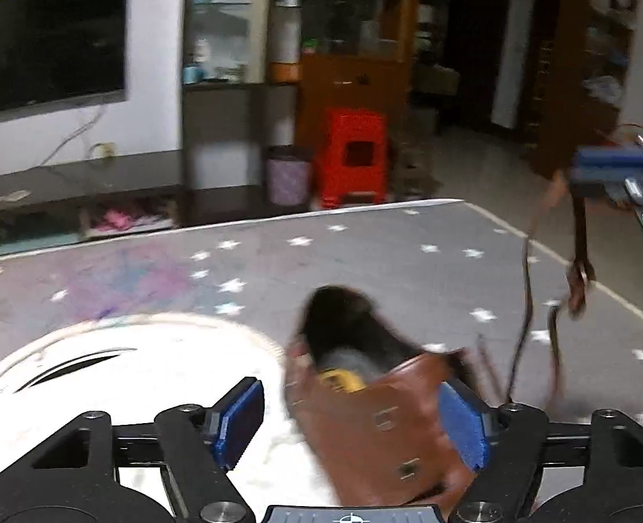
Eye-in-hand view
> How far away from the viewer does the surface at x=362, y=75 sit?
a. 1.44 metres
b. 3.81 metres
c. 2.34 metres
c
> Estimate depth: the surface at x=377, y=73.
a. 4.36 metres
b. 2.38 metres
c. 1.30 metres
b
> Please tell me the depth of the surface at x=347, y=179 as seen from the camera.
a. 2.23 metres
b. 4.21 metres
a
> Could you estimate how far the surface at x=313, y=87 is from the camera?
a. 1.24 metres
b. 2.25 metres
b
